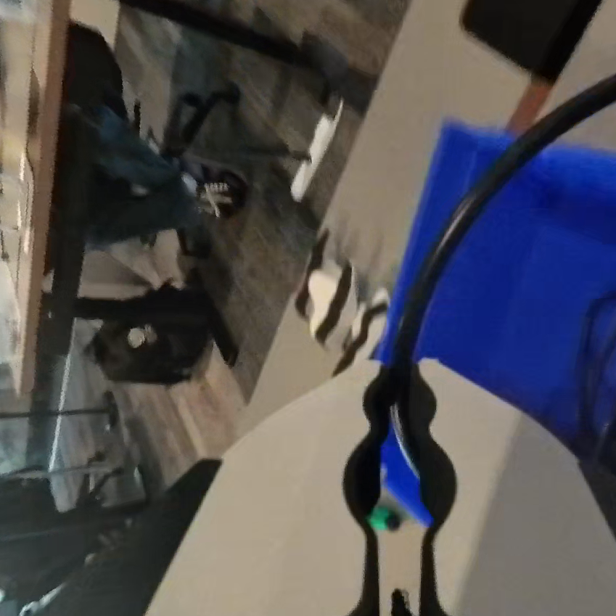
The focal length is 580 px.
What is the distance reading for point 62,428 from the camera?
4951 mm

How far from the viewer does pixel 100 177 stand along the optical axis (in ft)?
6.984

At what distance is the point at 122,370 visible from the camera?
2480 millimetres

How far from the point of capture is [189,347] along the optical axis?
254.1cm

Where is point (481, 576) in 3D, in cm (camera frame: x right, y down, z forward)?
(2.2, 3.5, 6.9)

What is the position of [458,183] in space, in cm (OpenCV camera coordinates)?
(8.9, -6.9, 34.4)

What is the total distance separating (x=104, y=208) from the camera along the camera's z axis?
6.904ft

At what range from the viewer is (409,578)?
0.467m

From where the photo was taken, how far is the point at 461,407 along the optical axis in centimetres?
10.5

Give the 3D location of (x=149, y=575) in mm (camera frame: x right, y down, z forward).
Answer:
(-20, 35, 75)

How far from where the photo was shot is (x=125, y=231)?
2160 millimetres

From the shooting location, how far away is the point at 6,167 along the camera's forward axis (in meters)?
1.880
